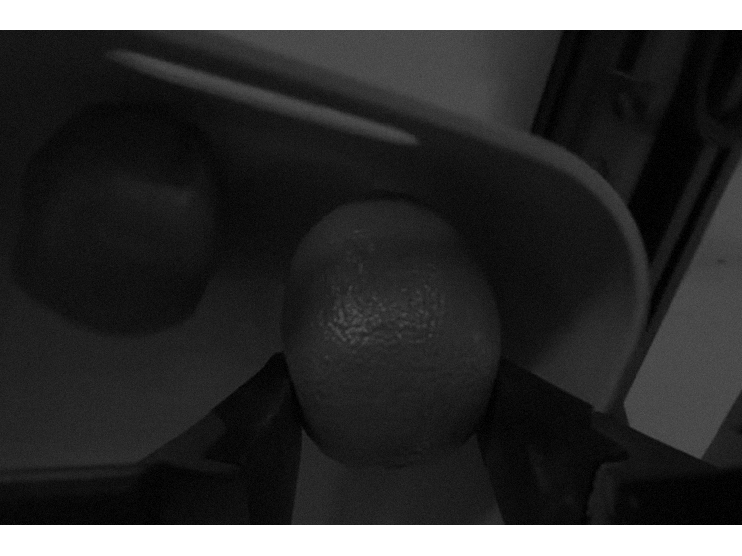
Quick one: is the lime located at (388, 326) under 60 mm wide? Yes
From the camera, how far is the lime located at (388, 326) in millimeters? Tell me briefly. 81 mm, roughly.
